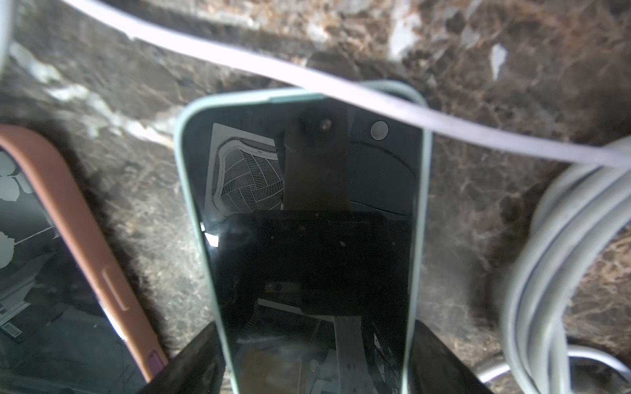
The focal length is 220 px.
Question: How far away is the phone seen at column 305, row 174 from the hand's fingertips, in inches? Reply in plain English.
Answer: That's about 2.5 inches.

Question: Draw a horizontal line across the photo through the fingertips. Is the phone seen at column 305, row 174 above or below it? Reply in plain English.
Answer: In the photo, the phone seen at column 305, row 174 is above the fingertips.

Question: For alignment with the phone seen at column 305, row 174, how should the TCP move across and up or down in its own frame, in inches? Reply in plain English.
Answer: It's 0.1 inches to the left and 2.5 inches up in the gripper's frame.

